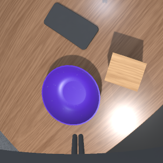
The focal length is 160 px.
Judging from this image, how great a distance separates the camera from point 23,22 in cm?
44.3

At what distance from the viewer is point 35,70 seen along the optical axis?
457 mm

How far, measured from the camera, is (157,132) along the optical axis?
102.6 cm

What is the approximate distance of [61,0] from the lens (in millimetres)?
400

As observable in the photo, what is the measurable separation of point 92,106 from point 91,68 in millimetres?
100

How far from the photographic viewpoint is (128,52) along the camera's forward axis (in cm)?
37.6

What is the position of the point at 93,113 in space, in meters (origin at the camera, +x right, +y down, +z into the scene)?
(0.031, 0.078, 0.385)

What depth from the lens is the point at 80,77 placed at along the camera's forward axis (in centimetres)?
41.2

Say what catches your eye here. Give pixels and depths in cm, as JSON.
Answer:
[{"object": "bowl", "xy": [70, 95], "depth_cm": 43.4}, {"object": "phone", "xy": [71, 26], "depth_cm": 39.7}, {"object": "block", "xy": [125, 71], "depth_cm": 30.3}]

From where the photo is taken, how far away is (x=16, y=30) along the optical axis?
454mm

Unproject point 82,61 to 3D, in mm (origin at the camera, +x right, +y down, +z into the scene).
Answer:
(2, -54, 413)

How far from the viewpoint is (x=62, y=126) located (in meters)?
0.463
